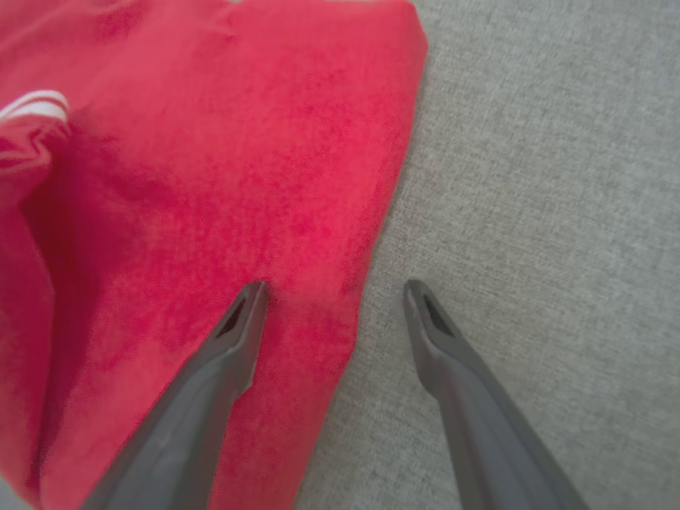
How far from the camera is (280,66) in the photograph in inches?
4.52

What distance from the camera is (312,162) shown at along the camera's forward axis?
11.1 cm

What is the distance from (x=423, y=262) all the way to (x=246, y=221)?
0.057m

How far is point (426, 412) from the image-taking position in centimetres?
9.6

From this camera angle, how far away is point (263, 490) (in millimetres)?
98

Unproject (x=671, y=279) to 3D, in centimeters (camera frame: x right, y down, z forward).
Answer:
(8.7, 0.6, 8.7)

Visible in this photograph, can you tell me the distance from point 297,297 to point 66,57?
0.131 meters

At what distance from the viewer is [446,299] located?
99 mm

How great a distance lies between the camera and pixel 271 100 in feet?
0.377

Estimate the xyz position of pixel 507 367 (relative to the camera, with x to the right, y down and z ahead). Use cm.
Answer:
(4.5, 3.0, 9.3)

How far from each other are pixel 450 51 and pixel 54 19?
15.0cm

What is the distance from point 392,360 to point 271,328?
0.037m

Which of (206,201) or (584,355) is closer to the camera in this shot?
(584,355)

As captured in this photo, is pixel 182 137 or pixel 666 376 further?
pixel 182 137

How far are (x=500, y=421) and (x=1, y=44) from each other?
213mm

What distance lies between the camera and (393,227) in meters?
0.106

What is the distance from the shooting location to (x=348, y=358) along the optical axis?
102 millimetres

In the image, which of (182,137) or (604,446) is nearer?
(604,446)

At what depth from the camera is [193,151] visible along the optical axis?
0.116 meters

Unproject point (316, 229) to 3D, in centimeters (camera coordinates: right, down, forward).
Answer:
(-0.7, -0.8, 10.7)

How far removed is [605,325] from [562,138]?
0.177 ft
